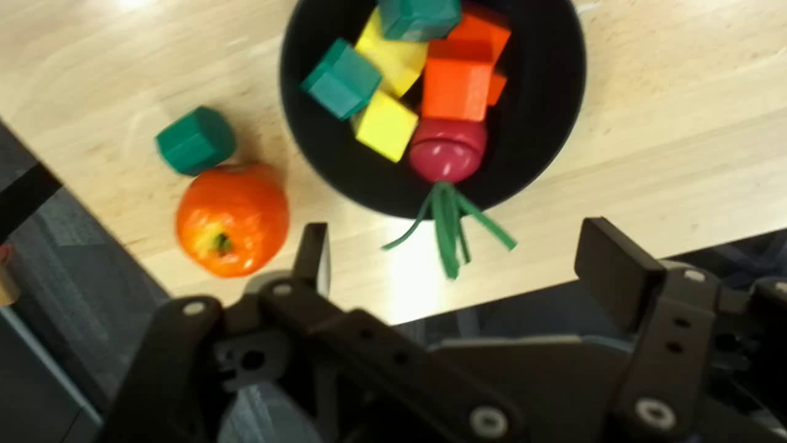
Is the right half of the image free of the glossy orange-red round toy apple at [233, 214]? Answer: yes
With sorted(objs, key=lambda o: -o.x), would the glossy orange-red round toy apple at [233, 214] appear after or before a detection at the image's centre column? Answer: after
Reading the image from its top edge downward, does the glossy orange-red round toy apple at [233, 214] come before the green block at [195, 142]? Answer: no
If you scatter-plot the objects' pixel coordinates on matplotlib's default y-up axes without inverting them, which of the glossy orange-red round toy apple at [233, 214] or the green block at [195, 142] is plotted lower? Answer: the green block
